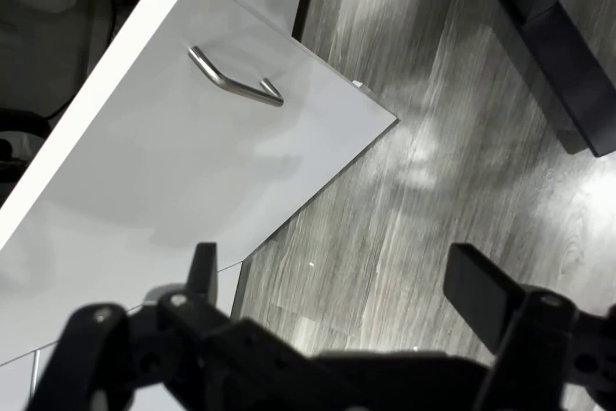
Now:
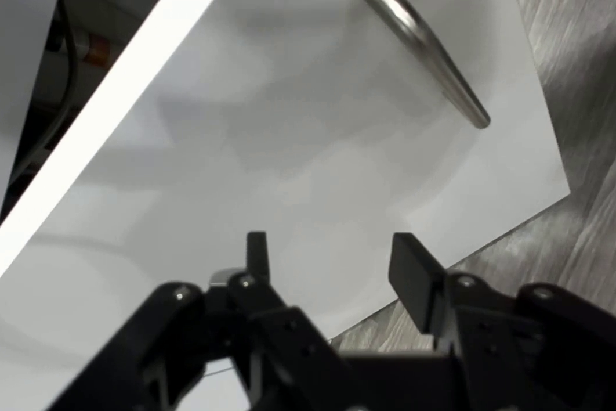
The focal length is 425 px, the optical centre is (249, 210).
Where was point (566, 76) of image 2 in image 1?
[391, 23]
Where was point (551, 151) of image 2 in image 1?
[359, 97]
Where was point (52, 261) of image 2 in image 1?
[40, 222]
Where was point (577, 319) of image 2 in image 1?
on the gripper
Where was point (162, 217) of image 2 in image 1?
[102, 185]
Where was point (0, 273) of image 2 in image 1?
[10, 234]
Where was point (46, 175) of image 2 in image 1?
[34, 172]
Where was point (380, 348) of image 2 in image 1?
[281, 261]
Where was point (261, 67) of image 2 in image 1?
[148, 100]
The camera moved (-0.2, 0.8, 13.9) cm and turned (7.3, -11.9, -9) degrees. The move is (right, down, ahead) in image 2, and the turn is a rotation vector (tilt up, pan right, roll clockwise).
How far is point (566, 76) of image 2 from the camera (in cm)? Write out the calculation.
In image 1: (391, 23)
Lens distortion: small
Corrected for the turn = (391, 23) rotated by (-7.3, 11.9, 9) degrees = (515, 101)
Shift in x = 515 - 566 = -51 px
Pixels from centre = 515 - 249 = 266 px
Depth = (focal length · move right - pixels from centre · move ahead) / shift = (425 · (-0.2) - 266 · 13.9) / (-51) = (-85 - 3697.4) / (-51) = -3782.4 / (-51) = 74.2 cm
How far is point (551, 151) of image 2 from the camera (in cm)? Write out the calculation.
In image 1: (359, 97)
Lens distortion: small
Corrected for the turn = (359, 97) rotated by (-7.3, 11.9, 9) degrees = (469, 173)
Shift in x = 469 - 551 = -82 px
Pixels from centre = 469 - 249 = 220 px
Depth = (focal length · move right - pixels from centre · move ahead) / shift = (425 · (-0.2) - 220 · 13.9) / (-82) = (-85 - 3058) / (-82) = -3143 / (-82) = 38.3 cm
